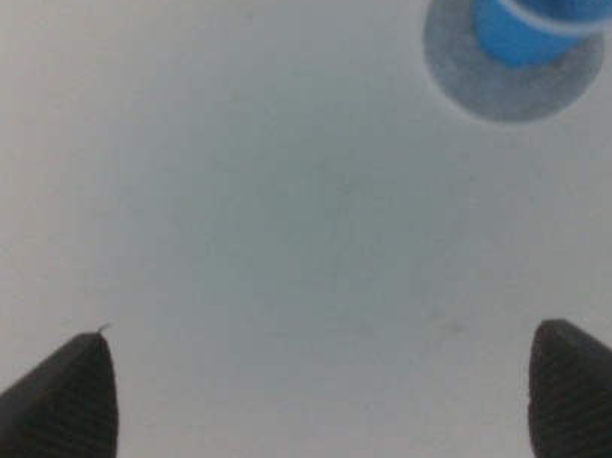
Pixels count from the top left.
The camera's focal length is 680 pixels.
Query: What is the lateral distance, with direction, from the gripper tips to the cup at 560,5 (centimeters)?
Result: 12.2 cm to the right
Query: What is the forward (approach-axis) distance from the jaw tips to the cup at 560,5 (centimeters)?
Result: 24.3 cm
